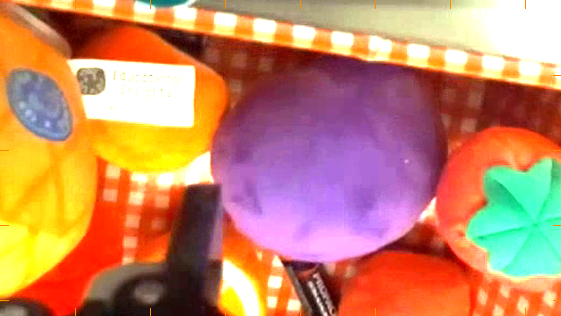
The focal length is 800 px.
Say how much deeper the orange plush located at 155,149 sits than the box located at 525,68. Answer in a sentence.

Measured from the camera, the orange plush located at 155,149 sits behind the box located at 525,68 by 4.4 centimetres.

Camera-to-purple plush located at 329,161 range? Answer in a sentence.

The camera sees the purple plush located at 329,161 at a depth of 25.2 centimetres.

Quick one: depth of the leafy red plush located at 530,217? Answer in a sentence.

The leafy red plush located at 530,217 sits 24.4 centimetres from the camera.

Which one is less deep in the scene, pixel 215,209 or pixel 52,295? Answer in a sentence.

Of pixel 52,295 and pixel 215,209, the one nearer the lens is pixel 215,209.

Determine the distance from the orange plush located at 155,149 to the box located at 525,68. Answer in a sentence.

Between the orange plush located at 155,149 and the box located at 525,68, the distance is 11.7 centimetres.

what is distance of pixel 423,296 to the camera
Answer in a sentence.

Looking through the camera, pixel 423,296 is about 30.9 centimetres away.

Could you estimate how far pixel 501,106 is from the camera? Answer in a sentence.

In this image, the depth of pixel 501,106 is roughly 30.8 centimetres.

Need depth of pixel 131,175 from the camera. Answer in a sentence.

The photo places pixel 131,175 at a depth of 32.0 centimetres.

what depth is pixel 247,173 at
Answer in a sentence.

The range from the camera to pixel 247,173 is 25.9 centimetres.

